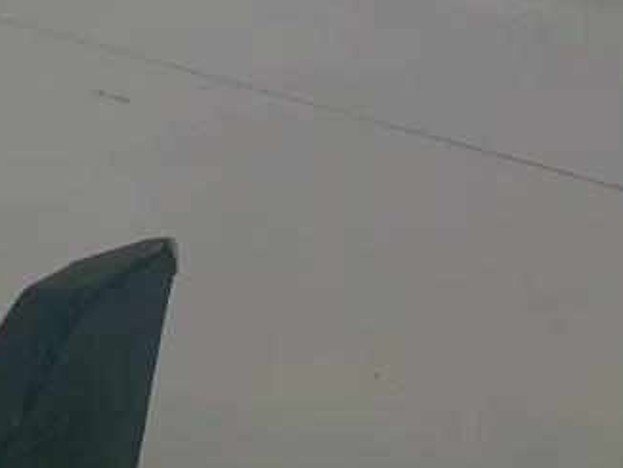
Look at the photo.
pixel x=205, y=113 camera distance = 238 mm
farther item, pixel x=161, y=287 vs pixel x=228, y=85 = pixel x=228, y=85
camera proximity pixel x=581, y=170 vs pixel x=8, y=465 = pixel x=8, y=465
